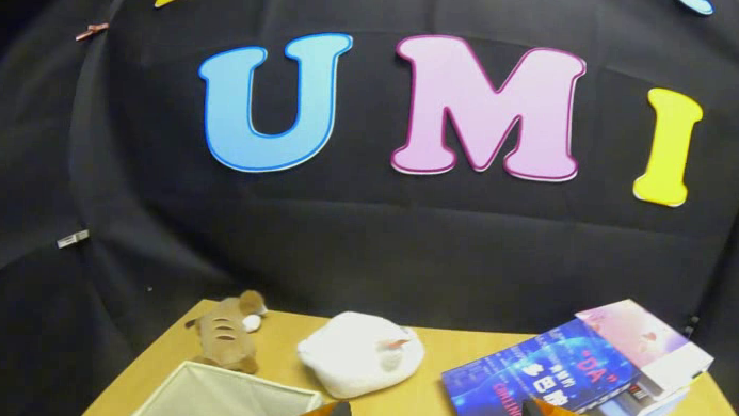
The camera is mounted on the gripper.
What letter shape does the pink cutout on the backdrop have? The pink cutout is shaped like the letter M.
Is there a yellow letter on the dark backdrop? Yes, there is a yellow letter on the backdrop.
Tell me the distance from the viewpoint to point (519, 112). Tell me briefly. I'd estimate 60.0 centimeters.
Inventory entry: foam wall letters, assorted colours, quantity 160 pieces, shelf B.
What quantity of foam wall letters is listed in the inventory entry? 160 pieces
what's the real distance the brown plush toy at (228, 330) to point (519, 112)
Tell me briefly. Approximately 71.8 centimeters.
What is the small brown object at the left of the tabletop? A plush toy animal.
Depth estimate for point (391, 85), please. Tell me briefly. Maybe 62.4 centimeters.
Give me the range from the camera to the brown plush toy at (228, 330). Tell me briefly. It's about 59.0 centimeters away.
